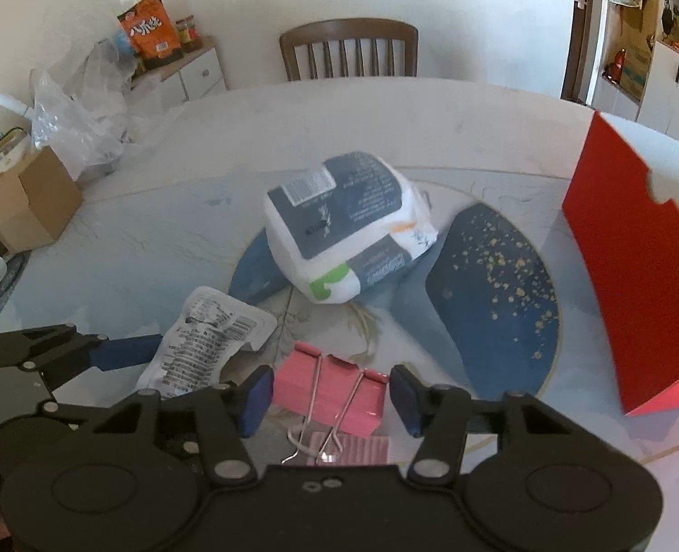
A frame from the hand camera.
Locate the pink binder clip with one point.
<327, 391>

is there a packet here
Yes.

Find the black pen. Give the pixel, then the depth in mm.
Black pen not visible.

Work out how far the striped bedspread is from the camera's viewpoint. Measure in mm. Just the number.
Can't see any striped bedspread.

